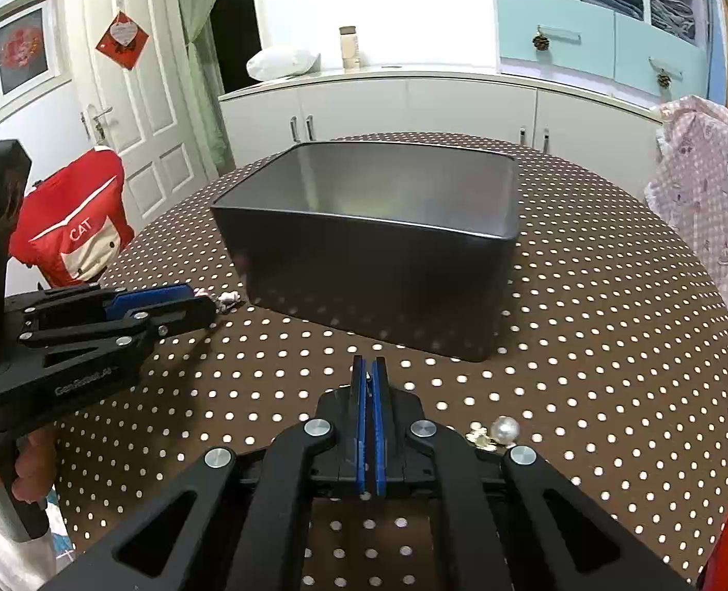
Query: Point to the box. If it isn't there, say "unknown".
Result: x=367, y=286
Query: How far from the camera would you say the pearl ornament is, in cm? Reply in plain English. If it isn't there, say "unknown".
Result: Estimated at 10.5 centimetres.
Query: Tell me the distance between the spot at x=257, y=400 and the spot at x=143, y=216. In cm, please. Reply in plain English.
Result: Somewhere around 190.6 centimetres.
